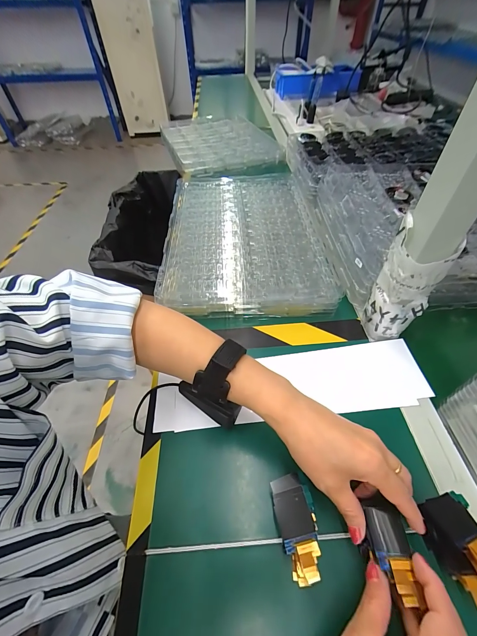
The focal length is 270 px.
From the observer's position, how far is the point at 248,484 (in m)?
0.282

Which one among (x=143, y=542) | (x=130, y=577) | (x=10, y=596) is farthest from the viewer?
(x=130, y=577)

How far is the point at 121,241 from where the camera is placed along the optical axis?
2.805ft

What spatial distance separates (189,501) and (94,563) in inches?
3.48

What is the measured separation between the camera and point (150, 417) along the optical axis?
32.7cm

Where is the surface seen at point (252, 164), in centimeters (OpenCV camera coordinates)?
(3.9, -43.5, 78.1)

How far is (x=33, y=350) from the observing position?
0.671 ft

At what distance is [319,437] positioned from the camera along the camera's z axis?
0.750 ft

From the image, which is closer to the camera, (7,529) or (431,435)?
(7,529)

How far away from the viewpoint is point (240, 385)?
0.246 meters

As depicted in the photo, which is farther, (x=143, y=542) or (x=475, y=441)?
(x=475, y=441)

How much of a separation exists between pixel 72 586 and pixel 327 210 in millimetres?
592

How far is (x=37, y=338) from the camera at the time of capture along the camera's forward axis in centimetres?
20.3

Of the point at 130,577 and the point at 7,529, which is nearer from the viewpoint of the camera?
the point at 7,529

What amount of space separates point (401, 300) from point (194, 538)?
0.331 meters

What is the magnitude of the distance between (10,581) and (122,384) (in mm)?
1047

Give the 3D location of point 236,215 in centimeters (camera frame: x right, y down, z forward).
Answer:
(-0.5, -19.9, 53.2)

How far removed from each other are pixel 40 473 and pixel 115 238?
2.513 feet

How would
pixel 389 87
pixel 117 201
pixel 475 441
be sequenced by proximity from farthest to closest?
pixel 389 87 > pixel 117 201 > pixel 475 441

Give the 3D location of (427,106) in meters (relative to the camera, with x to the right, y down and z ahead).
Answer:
(0.700, -0.784, 1.019)

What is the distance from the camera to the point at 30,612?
19.1 cm

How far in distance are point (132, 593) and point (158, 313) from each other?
1.056 ft

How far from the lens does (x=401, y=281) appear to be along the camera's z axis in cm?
30.7
